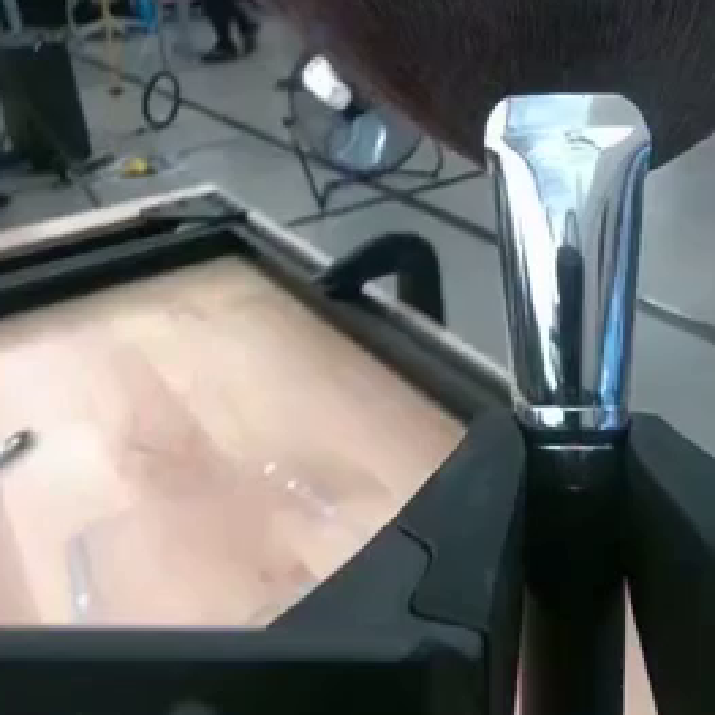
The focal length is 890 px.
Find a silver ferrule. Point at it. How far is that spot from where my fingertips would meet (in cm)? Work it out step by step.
Where the fingertips would meet: at (572, 443), depth ≈ 10.9 cm
Silver ferrule: at (566, 140), depth ≈ 9.5 cm
Ahead = object depth − fingertip depth = 9.5 − 10.9 = -1.4 cm
Right of the fingertips ≈ -0.2 cm
Down from the fingertips ≈ -3.5 cm
Distance = √(ahead² + right² + down²) = √((-1.4)² + (-0.2)² + (-3.5)²) = 3.8 cm
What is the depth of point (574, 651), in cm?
9.3
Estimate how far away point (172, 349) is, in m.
0.485
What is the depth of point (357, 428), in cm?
40.5
